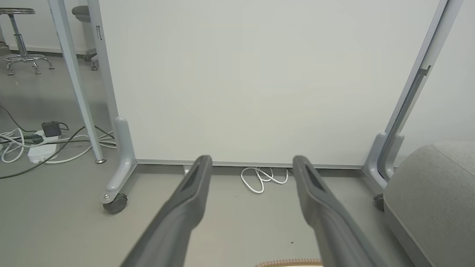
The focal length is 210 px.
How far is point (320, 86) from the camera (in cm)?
70.7
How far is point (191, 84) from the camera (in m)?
0.662
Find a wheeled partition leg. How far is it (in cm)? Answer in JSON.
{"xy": [113, 199], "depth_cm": 63.9}
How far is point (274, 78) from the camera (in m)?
0.679
